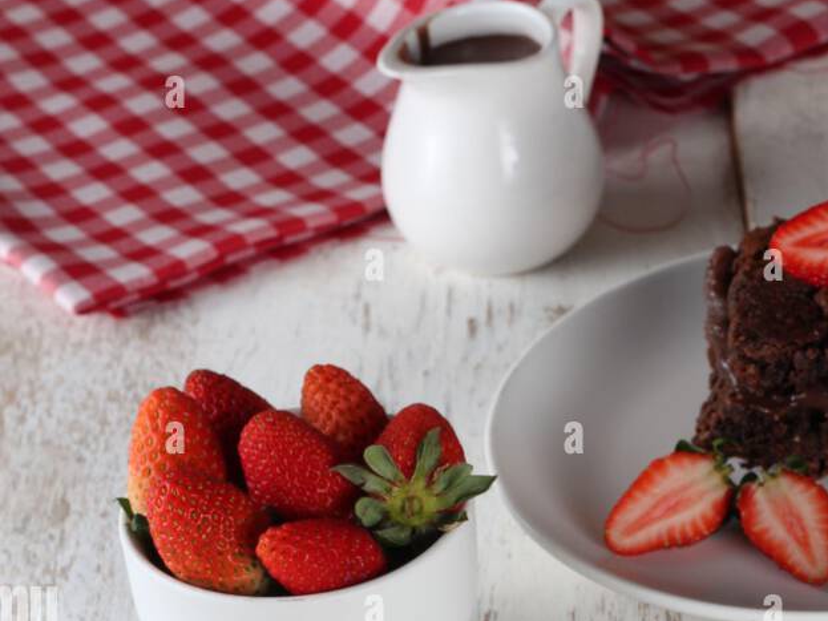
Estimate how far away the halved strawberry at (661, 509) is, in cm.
113.3
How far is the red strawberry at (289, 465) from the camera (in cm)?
106.3
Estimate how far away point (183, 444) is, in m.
1.069
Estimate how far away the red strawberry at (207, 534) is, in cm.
106.1
